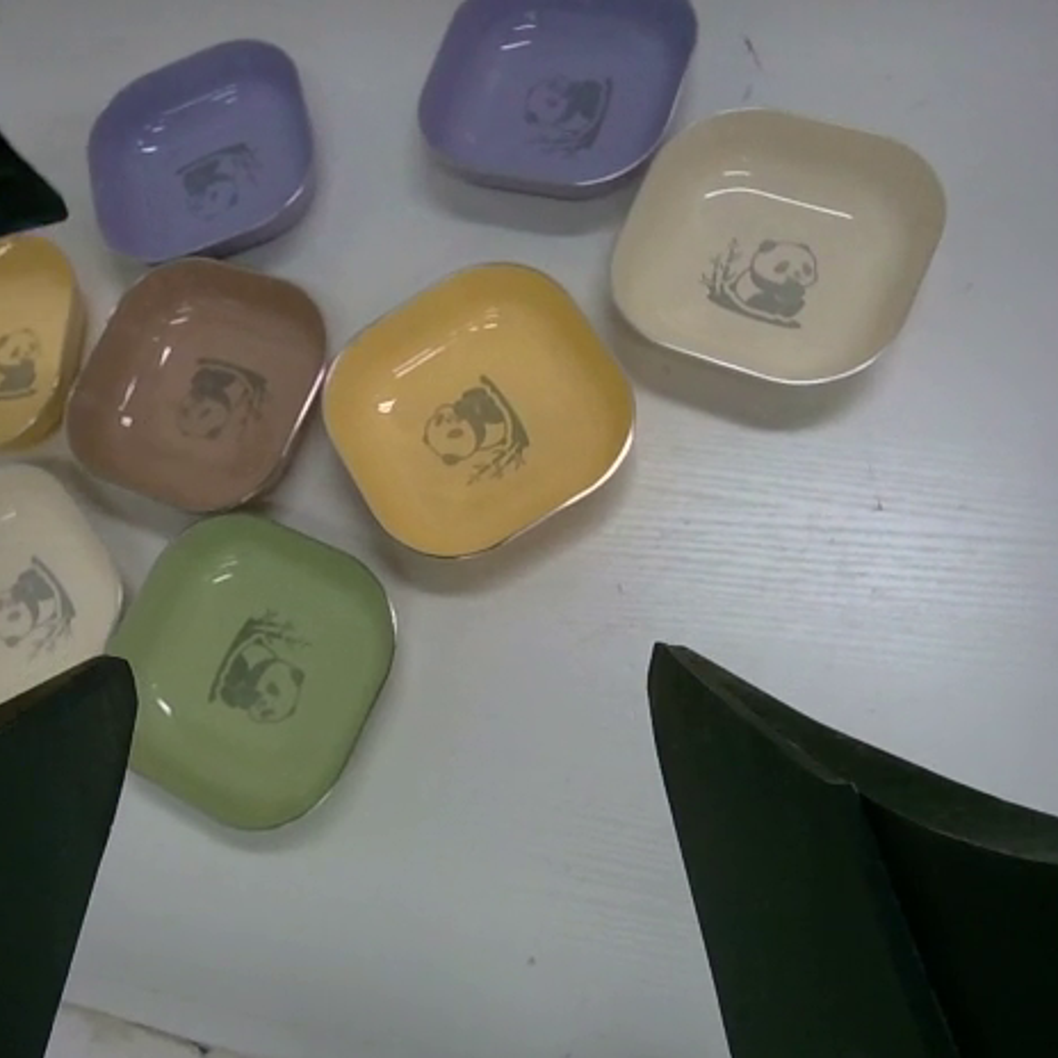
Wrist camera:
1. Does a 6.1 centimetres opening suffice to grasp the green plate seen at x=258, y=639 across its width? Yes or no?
no
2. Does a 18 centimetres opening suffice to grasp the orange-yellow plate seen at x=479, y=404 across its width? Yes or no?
yes
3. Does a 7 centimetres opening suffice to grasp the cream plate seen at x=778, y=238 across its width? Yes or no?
no
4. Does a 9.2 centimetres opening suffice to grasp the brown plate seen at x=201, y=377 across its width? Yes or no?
no
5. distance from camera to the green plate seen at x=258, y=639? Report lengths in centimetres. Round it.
48 centimetres
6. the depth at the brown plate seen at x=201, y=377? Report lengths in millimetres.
533 millimetres
